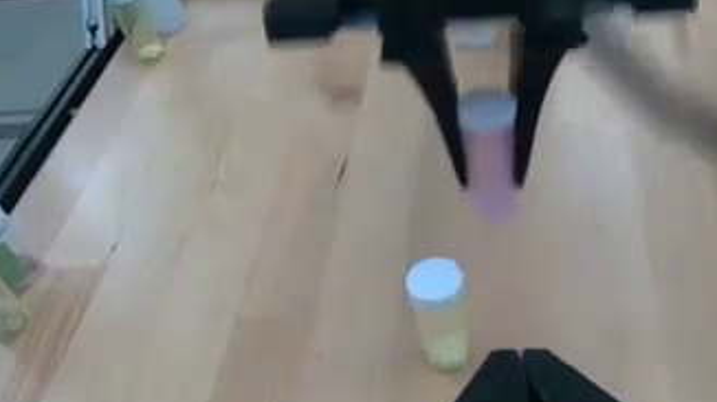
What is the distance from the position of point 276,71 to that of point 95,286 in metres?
0.238

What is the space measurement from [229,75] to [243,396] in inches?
12.51

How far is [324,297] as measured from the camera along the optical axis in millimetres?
414

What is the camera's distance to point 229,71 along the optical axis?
0.620 metres

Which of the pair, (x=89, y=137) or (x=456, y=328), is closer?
(x=456, y=328)

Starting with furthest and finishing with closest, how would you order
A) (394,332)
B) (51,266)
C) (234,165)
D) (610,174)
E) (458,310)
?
1. (234,165)
2. (51,266)
3. (610,174)
4. (394,332)
5. (458,310)

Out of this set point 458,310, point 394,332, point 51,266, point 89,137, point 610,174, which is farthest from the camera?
point 89,137

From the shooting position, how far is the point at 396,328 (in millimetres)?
387

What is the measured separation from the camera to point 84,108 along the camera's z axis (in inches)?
24.29

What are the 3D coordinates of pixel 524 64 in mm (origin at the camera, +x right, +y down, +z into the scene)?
(72, -59, 305)

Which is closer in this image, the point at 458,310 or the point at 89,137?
the point at 458,310

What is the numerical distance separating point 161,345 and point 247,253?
0.251 feet

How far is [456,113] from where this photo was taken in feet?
1.068

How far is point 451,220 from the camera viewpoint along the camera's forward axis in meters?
0.439

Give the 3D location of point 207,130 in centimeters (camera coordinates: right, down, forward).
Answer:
(-11.1, -5.2, 56.1)

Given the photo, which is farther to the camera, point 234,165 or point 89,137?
point 89,137

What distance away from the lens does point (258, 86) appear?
595 mm

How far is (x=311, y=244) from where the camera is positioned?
1.472 feet

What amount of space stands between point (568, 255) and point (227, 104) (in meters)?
0.308

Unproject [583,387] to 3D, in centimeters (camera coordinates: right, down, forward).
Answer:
(2.8, 2.3, 8.5)

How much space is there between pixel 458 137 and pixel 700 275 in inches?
6.40

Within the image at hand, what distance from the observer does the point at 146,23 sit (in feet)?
2.114

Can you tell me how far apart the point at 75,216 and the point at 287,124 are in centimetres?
16.0
